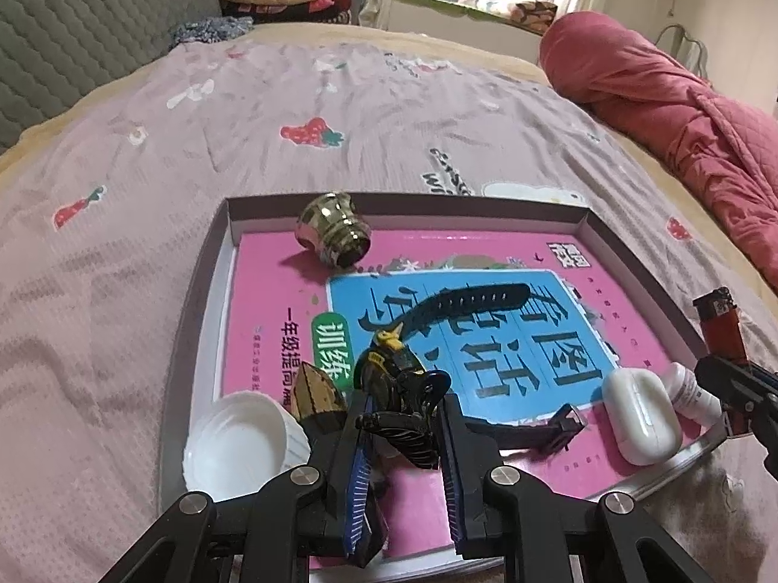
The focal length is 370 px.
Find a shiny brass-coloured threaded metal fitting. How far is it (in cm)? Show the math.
Pixel: (331, 230)
Edge pixels: (308, 205), (366, 253)
Size in the image = sqrt((366 - 308)**2 + (253 - 205)**2) = 75 px
True size ~ 4.6 cm
Depth = focal length * true size / size in the image = 370 * 4.6 / 75 = 22.7 cm
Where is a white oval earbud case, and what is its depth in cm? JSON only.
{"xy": [642, 417], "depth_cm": 15.9}
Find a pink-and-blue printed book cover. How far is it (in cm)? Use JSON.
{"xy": [476, 257], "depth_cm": 26.5}
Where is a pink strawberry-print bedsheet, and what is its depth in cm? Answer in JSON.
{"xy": [114, 269], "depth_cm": 18.8}
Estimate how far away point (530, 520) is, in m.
0.06
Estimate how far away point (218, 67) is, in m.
0.49
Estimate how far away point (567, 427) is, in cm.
15.1
